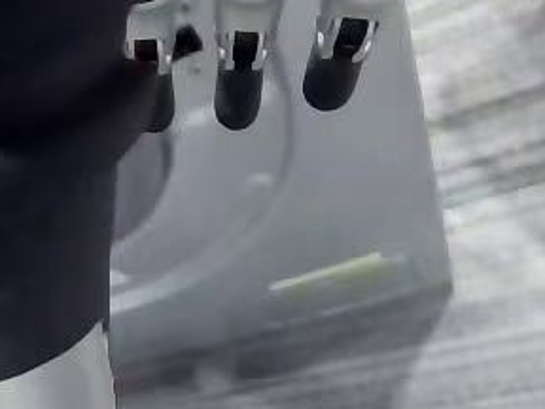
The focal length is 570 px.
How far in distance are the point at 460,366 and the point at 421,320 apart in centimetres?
5.4

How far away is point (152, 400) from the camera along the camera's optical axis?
2.130 ft

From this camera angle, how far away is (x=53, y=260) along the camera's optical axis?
2.25 inches

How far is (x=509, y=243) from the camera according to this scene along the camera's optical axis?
1.985ft

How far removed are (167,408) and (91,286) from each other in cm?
61.9

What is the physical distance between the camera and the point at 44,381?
69mm

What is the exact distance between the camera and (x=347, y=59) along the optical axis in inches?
6.28

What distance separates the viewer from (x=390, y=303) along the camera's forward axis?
24.03 inches

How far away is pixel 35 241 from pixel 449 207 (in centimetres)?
61.7

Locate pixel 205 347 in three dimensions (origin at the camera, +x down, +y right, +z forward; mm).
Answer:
(114, -53, 445)

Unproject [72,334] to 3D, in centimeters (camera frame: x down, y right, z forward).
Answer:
(1.6, -2.5, 6.8)

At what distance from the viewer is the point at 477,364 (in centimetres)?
56.8

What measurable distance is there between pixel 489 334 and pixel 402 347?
78 millimetres

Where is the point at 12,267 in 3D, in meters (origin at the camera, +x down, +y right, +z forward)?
(0.006, -0.027, 0.055)

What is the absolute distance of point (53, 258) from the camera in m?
0.06

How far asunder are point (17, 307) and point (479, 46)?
71.3 cm

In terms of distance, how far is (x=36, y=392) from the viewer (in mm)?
69
